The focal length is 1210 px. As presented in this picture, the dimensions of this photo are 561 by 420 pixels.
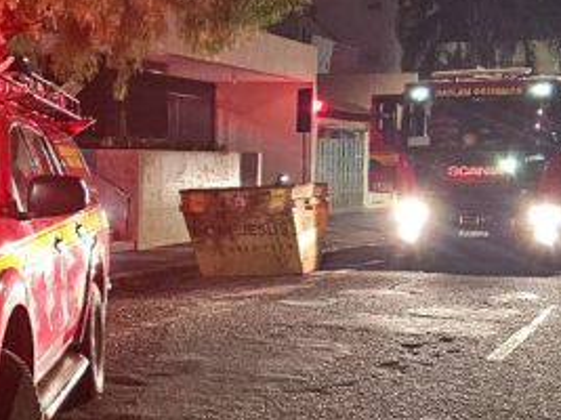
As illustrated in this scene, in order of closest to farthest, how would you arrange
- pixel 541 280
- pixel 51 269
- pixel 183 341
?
pixel 51 269 < pixel 183 341 < pixel 541 280

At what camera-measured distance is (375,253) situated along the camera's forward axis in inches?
856

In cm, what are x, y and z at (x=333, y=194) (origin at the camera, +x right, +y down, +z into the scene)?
(163, -50, 3942)

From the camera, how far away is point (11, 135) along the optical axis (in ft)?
19.2

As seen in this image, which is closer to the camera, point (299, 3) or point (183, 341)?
point (183, 341)

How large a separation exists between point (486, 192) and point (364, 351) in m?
9.09

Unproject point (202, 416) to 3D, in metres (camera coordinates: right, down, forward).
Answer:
(-0.47, 1.26, 7.36)

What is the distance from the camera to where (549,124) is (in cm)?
1919

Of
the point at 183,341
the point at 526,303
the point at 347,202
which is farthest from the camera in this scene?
the point at 347,202

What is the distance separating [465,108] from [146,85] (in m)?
10.6

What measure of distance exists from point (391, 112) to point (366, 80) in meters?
25.1

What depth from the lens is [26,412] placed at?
452 cm

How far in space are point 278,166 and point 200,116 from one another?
151 inches

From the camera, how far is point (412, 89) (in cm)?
1965

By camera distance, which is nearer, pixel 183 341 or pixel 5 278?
pixel 5 278

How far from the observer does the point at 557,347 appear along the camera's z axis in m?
10.5

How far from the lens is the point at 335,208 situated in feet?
130

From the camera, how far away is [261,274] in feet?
55.9

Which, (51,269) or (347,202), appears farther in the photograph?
(347,202)

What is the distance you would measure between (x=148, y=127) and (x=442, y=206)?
11.0 metres

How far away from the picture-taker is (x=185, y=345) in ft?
33.7

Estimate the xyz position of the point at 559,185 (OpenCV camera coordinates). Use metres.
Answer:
(4.02, -0.35, 18.56)

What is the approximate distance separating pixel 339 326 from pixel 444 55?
48.4 metres
